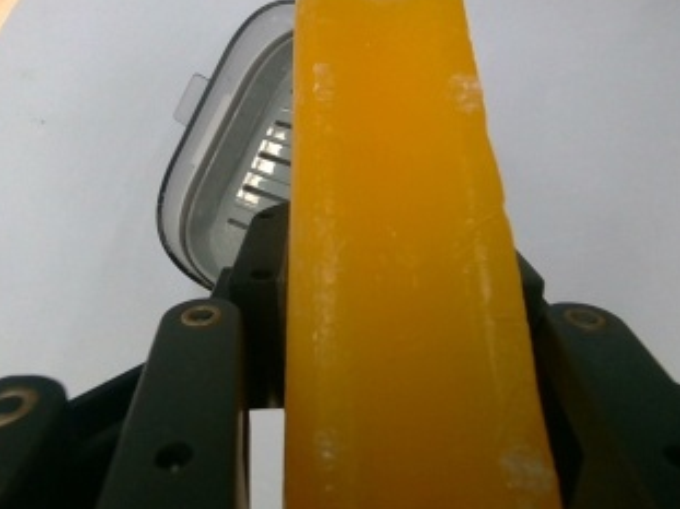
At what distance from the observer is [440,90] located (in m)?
0.085

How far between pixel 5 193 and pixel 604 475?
292mm

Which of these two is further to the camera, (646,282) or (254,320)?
(646,282)

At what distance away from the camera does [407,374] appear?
2.68 inches

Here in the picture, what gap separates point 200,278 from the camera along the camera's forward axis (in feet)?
0.597

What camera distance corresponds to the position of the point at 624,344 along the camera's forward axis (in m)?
0.071

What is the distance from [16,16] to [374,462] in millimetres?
321

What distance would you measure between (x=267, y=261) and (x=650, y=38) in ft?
0.805

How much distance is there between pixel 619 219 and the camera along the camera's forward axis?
0.731ft

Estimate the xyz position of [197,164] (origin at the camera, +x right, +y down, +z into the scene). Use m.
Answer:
(-0.059, -0.037, 0.195)

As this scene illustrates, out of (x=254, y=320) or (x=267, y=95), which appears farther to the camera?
(x=267, y=95)

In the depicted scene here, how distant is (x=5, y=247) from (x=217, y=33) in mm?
160

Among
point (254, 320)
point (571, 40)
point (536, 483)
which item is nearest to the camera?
point (536, 483)

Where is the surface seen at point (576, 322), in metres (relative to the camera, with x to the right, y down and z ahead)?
(0.038, 0.011, 0.076)

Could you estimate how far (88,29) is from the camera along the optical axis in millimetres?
261

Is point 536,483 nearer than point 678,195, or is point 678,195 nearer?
point 536,483

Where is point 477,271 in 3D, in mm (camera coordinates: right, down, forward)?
(21, 3, 74)

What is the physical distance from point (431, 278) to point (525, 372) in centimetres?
1.9

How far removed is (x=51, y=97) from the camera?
256 millimetres

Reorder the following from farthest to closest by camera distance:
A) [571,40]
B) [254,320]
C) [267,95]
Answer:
[571,40] > [267,95] > [254,320]

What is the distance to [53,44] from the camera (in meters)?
0.261

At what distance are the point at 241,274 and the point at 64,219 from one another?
0.204 meters

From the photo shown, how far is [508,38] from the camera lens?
0.240 meters
